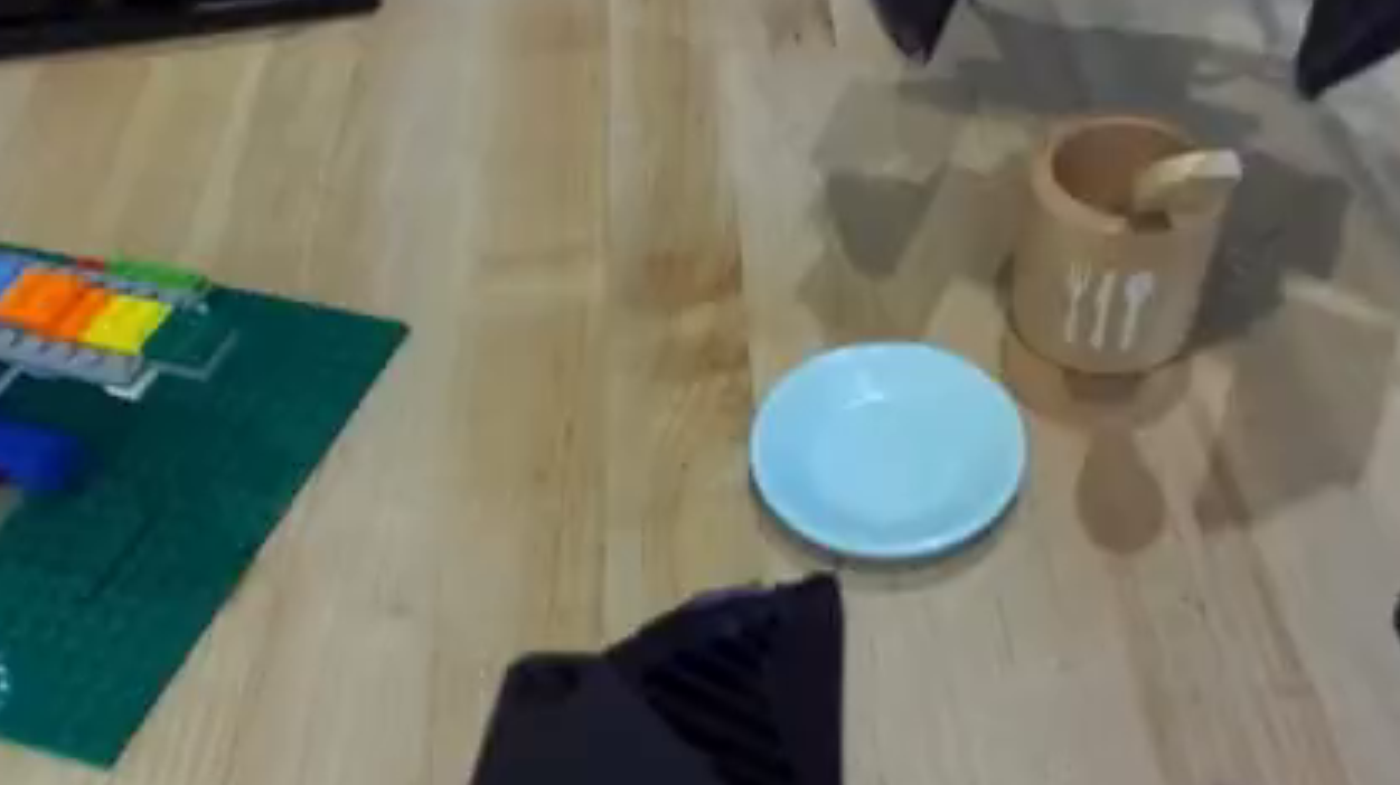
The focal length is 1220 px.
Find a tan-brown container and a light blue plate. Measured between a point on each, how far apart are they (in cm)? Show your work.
Tan-brown container: at (1106, 270), depth ≈ 34.7 cm
Light blue plate: at (891, 437), depth ≈ 36.3 cm
Offset in the image plane ≈ 7.6 cm
Depth offset = 36.3 − 34.7 = 1.6 cm
Distance = √(offset in the image plane² + depth offset²) = √(7.6² + 1.6²) = 7.8 cm
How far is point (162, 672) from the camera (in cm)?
32.4
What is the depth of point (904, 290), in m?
0.405
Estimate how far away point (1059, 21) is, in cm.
49.5
